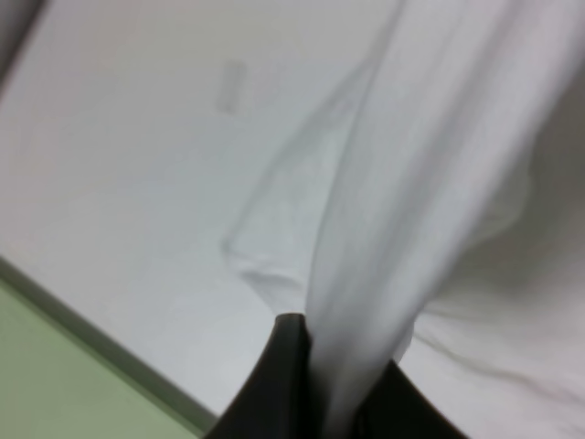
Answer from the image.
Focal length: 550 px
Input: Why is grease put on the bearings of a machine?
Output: Grease reduces friction and wear between the moving parts.
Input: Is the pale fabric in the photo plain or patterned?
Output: plain, no visible pattern
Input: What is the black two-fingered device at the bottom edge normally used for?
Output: gripping and picking things up
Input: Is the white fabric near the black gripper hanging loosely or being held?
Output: It is being held up in the black gripper.
Input: distance the point at <55, 385> and the point at <90, 368>
[inches]
Output: Estimated: 1.1 inches.
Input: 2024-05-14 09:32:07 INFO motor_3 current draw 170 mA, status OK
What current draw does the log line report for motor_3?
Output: The log line reports a current draw of 170 mA.
